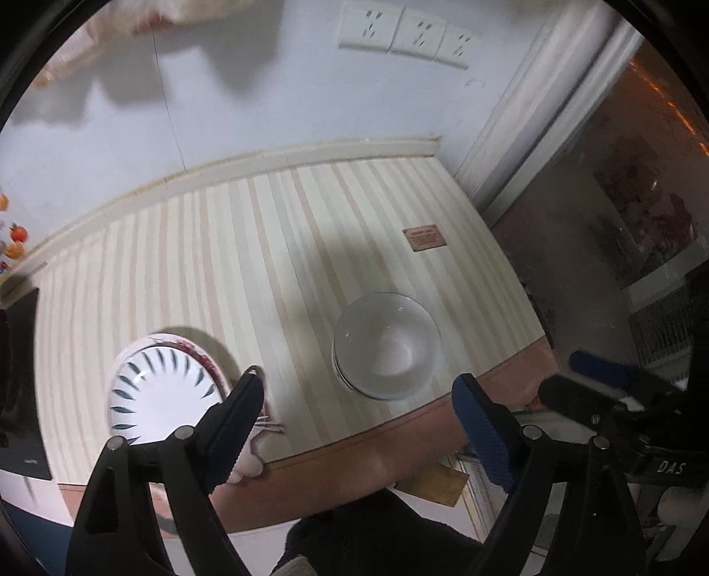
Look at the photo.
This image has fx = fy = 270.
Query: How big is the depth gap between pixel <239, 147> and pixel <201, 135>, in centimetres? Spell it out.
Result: six centimetres
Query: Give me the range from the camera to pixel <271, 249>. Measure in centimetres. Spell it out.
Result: thirty-nine centimetres
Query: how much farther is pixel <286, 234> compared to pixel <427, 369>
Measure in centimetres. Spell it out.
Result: thirteen centimetres
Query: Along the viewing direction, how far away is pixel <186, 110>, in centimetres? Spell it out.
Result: twenty-seven centimetres
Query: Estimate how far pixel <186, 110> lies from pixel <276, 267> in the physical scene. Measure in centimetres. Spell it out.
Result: thirty centimetres
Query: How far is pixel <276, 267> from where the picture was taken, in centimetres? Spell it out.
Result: thirty-eight centimetres
